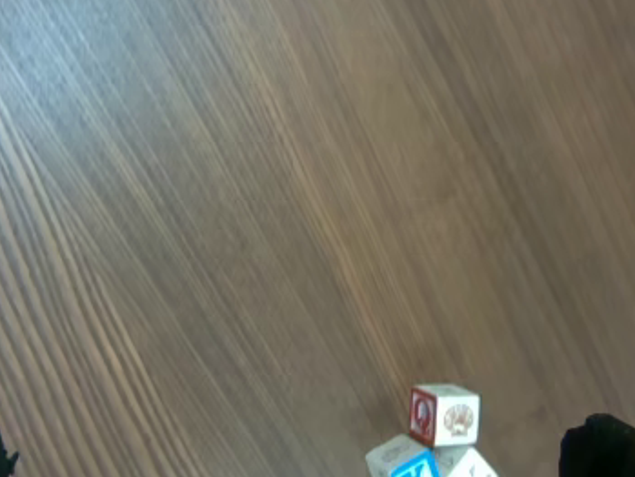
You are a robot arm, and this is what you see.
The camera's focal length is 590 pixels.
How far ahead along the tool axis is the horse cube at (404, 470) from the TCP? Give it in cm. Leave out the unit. 17.6
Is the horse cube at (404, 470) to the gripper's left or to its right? right
